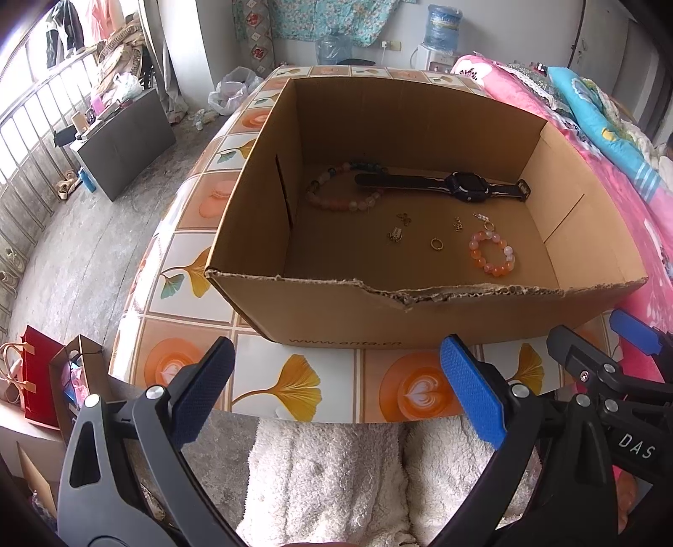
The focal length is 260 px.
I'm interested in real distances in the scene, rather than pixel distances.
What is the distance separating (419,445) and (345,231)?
23.6 cm

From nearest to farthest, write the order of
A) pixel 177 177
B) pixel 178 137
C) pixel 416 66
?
pixel 177 177 < pixel 178 137 < pixel 416 66

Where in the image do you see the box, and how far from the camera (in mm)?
(336, 311), 115 mm

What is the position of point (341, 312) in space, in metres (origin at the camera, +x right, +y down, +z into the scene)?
(0.002, 0.020, 0.115)

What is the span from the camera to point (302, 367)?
183 millimetres

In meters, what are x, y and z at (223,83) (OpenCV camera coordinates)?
(-0.720, -1.165, 1.208)

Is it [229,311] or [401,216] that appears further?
[401,216]

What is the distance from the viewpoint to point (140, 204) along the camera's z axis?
97.2 cm

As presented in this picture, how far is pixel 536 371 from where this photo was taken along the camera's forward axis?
0.556 feet

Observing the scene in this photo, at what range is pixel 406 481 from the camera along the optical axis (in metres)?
0.200

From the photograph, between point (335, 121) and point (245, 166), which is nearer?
point (245, 166)

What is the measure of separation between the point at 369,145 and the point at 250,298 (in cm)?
23.4

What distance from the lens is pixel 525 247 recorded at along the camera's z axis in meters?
0.237

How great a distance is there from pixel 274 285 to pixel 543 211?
0.318 meters

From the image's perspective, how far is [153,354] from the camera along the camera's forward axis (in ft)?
0.590

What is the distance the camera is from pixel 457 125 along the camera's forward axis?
236 mm

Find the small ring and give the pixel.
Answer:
(436, 243)

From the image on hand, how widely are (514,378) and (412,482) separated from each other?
0.503ft

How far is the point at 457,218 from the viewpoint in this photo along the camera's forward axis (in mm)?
254
